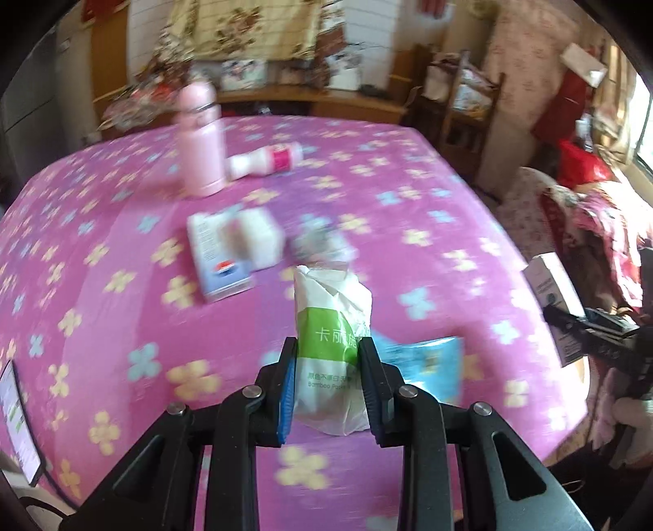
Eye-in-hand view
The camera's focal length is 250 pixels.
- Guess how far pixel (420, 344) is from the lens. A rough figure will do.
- 19 cm
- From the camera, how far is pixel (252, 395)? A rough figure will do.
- 7 cm
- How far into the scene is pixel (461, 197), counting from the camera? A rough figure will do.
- 44 cm
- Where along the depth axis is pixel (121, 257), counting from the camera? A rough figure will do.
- 24 cm
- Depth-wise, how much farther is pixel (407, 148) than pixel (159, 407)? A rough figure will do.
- 41 cm
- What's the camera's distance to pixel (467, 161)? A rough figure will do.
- 124 cm
